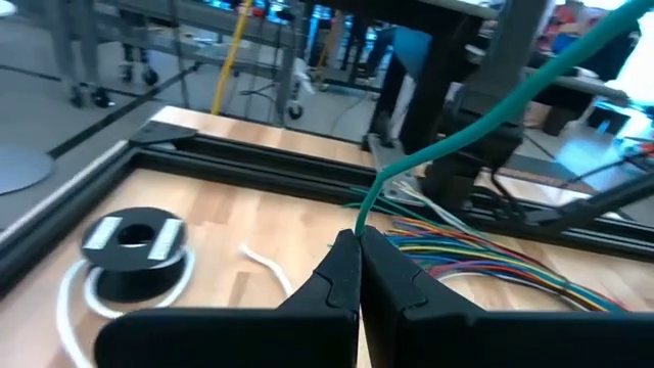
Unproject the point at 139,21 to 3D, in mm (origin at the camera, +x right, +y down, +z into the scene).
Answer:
(-1247, -1083, 2147)

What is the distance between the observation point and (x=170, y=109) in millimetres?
503

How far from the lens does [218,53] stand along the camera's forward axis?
1.967 m

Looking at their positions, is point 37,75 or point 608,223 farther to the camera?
point 37,75

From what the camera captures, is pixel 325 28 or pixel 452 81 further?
pixel 325 28

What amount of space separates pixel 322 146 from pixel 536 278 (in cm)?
32.6

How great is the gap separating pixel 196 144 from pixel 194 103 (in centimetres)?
218.5

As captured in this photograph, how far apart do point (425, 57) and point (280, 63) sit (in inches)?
52.83

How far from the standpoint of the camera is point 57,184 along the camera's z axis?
1386 millimetres

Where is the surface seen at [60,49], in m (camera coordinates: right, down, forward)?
(-1.524, -0.780, 1.855)

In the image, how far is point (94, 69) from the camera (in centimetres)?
195.9

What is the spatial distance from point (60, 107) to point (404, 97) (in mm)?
1992

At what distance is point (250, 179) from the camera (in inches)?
14.79

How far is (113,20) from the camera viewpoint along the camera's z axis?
2.018 meters

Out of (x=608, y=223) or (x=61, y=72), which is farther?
(x=61, y=72)

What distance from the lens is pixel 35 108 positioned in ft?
6.072

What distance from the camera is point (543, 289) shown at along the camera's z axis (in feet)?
1.116
